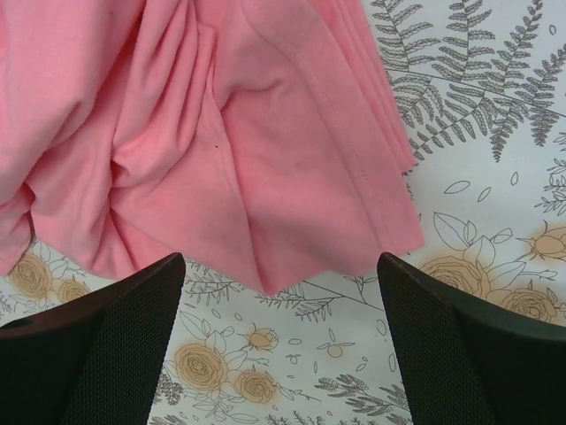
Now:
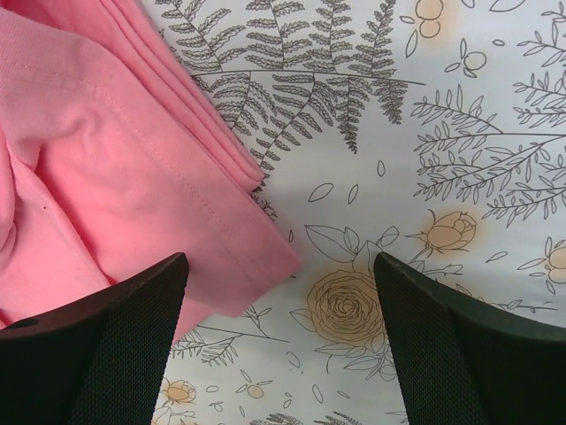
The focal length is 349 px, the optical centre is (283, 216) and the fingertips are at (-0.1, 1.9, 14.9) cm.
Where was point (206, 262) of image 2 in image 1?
[345, 224]
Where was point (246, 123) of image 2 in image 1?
[413, 117]
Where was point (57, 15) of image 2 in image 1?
out of view
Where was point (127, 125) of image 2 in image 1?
[317, 94]
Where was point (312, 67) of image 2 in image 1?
[485, 86]
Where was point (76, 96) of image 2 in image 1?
[284, 60]
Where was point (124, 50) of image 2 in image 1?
[341, 34]
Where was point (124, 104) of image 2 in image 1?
[323, 76]
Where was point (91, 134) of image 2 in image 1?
[280, 94]
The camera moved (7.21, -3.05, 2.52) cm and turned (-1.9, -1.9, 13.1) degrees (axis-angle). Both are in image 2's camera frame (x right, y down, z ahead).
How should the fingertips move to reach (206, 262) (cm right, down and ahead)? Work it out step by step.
Same point in image 1: (345, 224)
Lens distortion: small
With the camera's turn undone = (345, 224) rotated by (1.9, 1.9, -13.1) degrees = (356, 197)
Disparity in x = 356 - 206 = 150 px
Pixels from centre = 356 - 283 = 73 px
Depth = (focal length · move right - pixels from centre · move ahead) / disparity = (349 · 7.21 - 73 · 2.52) / 150 = (2516.29 - 183.96) / 150 = 2332.33 / 150 = 15.5 cm
Right of the camera = (x - centre x) · depth / focal length = (206 - 283) · 15.5 / 349 = -3.4 cm
Down from the camera = (y - centre y) · depth / focal length = (262 - 216) · 15.5 / 349 = 2.0 cm
From the fingertips = (right, down, depth) - fingertips = (-3.4, 2.0, 15.5) - (-0.1, 1.9, 14.9) = (-3.3, 0.1, 0.6) cm
Between the fingers? maybe
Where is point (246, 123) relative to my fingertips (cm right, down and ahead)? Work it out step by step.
Same point in image 1: (413, 117)
Lens distortion: small
With the camera's turn undone = (413, 117) rotated by (1.9, 1.9, -13.1) degrees = (400, 74)
Disparity in x = 400 - 246 = 154 px
Pixels from centre = 400 - 283 = 117 px
Depth = (focal length · move right - pixels from centre · move ahead) / disparity = (349 · 7.21 - 117 · 2.52) / 154 = (2516.29 - 294.84) / 154 = 2221.45 / 154 = 14.4 cm
Right of the camera = (x - centre x) · depth / focal length = (246 - 283) · 14.4 / 349 = -1.5 cm
Down from the camera = (y - centre y) · depth / focal length = (123 - 216) · 14.4 / 349 = -3.8 cm
From the fingertips = (right, down, depth) - fingertips = (-1.5, -3.8, 14.4) - (-0.1, 1.9, 14.9) = (-1.4, -5.7, -0.5) cm
Between the fingers? no
